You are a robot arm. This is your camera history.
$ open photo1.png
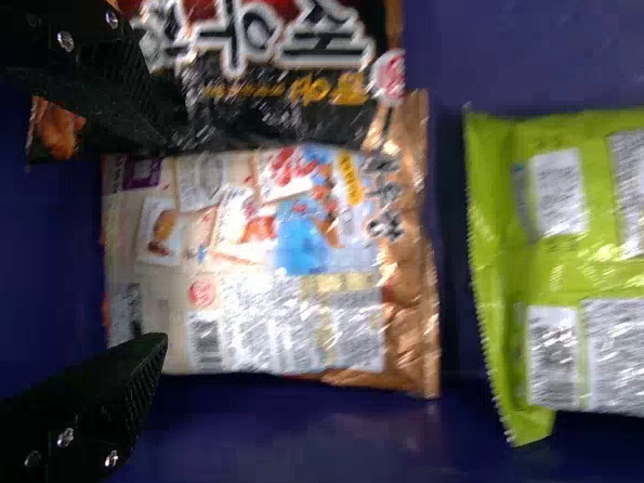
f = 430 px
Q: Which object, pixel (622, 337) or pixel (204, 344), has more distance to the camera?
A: pixel (204, 344)
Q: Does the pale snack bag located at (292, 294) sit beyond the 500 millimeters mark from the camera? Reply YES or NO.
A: NO
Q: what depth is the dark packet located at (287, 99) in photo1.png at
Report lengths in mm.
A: roughly 214 millimeters
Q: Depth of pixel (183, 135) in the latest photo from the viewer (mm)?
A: roughly 237 millimeters
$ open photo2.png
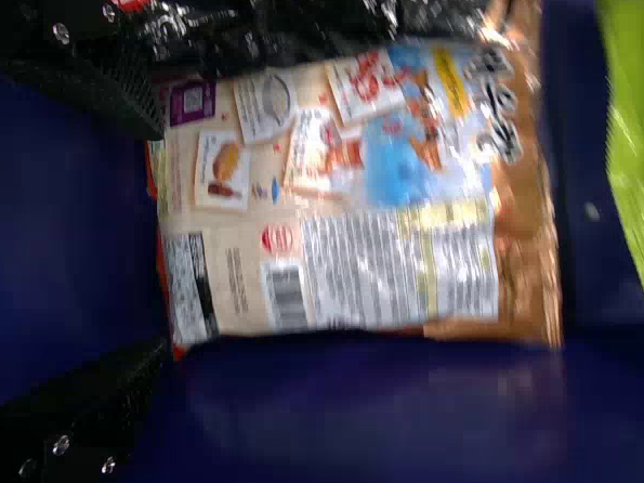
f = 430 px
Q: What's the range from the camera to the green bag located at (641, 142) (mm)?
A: roughly 175 millimeters
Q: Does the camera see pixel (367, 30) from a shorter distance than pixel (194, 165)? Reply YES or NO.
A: YES
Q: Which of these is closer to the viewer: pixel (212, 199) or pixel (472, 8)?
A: pixel (472, 8)
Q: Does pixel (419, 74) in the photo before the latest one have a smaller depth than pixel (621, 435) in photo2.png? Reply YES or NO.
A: NO
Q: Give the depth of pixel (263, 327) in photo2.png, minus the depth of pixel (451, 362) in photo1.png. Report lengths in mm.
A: -44 millimeters
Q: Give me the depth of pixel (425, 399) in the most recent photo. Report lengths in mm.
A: roughly 175 millimeters
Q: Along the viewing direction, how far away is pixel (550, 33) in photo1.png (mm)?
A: roughly 234 millimeters
